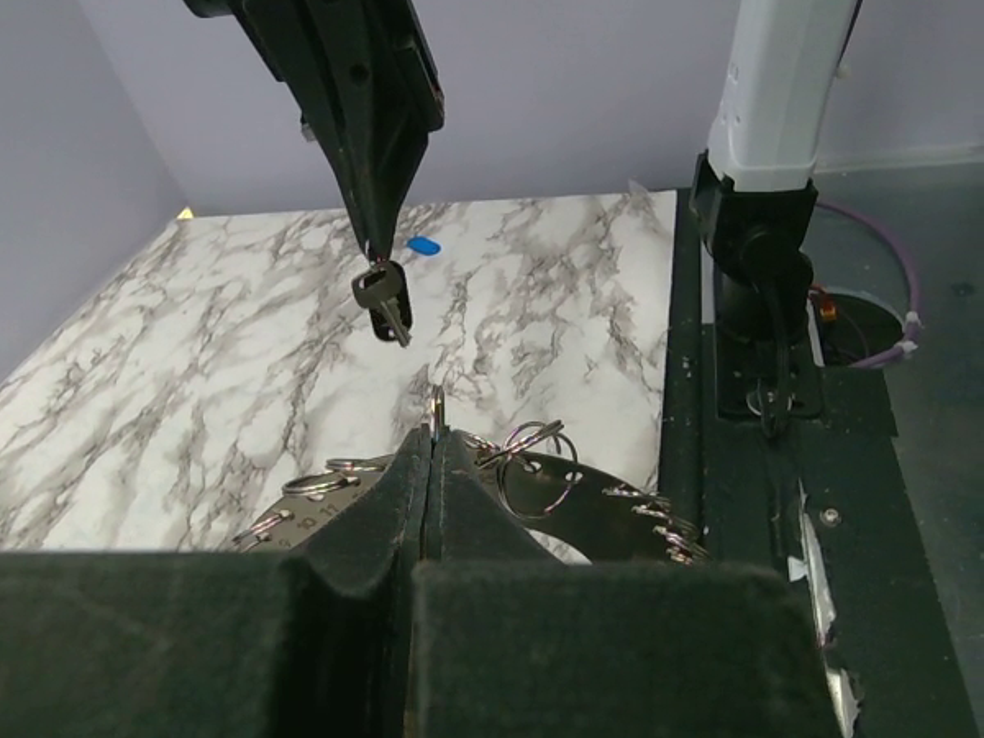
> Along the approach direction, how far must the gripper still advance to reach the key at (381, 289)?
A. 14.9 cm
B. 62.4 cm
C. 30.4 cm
A
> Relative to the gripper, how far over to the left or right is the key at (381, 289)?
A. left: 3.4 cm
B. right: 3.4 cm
A
